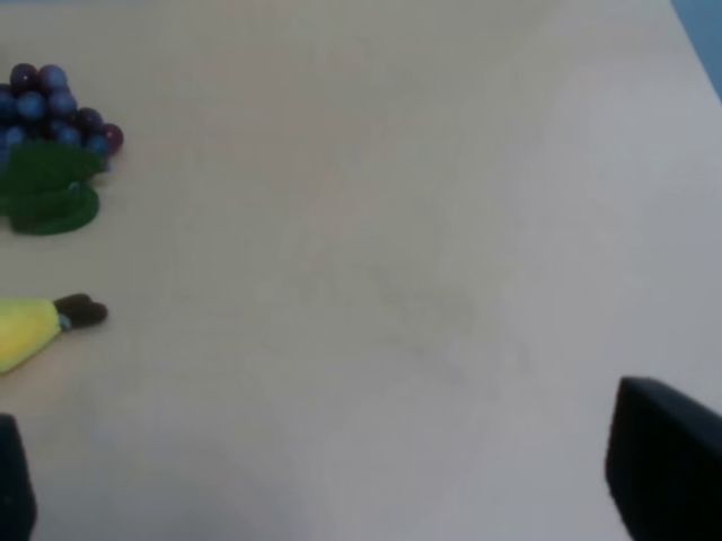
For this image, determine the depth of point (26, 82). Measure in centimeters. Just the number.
47.2
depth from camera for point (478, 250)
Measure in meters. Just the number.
0.452
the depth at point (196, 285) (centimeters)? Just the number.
43.7
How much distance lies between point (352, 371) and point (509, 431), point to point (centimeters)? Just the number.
9.4
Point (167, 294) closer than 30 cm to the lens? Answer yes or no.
no
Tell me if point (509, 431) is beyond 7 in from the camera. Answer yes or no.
yes
